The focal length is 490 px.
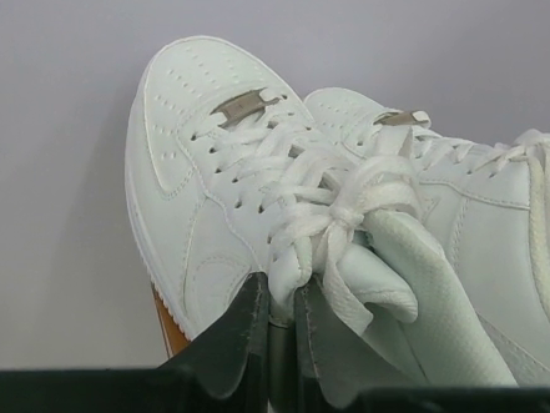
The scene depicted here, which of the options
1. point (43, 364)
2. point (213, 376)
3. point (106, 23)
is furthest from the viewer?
point (43, 364)

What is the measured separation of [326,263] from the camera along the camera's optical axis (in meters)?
0.126

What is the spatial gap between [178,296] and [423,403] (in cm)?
15.8

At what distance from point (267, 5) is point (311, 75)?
0.055 meters

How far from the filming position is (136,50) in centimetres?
27.8

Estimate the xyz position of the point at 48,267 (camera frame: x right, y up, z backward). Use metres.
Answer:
(-0.170, -0.046, -0.364)

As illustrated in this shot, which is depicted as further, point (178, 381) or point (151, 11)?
point (151, 11)

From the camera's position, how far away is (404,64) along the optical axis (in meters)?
0.336

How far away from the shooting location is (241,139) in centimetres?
18.8

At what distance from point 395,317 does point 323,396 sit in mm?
85

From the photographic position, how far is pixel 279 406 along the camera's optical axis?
111 millimetres

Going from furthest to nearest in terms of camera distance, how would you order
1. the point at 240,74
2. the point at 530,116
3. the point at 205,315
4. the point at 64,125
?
the point at 530,116 > the point at 64,125 > the point at 240,74 > the point at 205,315

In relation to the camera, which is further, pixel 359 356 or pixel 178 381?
pixel 359 356

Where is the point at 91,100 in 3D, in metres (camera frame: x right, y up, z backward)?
(-0.108, 0.062, -0.289)

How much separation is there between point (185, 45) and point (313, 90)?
0.323ft

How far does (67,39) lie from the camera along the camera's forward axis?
0.264m

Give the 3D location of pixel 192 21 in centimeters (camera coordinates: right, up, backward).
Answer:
(-4.6, 10.3, -27.7)

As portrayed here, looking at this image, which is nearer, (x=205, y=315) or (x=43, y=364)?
(x=205, y=315)

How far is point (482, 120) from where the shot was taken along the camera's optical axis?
39.3 cm

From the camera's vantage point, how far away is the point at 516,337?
5.95 inches

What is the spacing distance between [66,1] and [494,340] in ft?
0.825

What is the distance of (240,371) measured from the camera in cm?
7.6

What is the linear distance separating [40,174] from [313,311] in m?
0.260
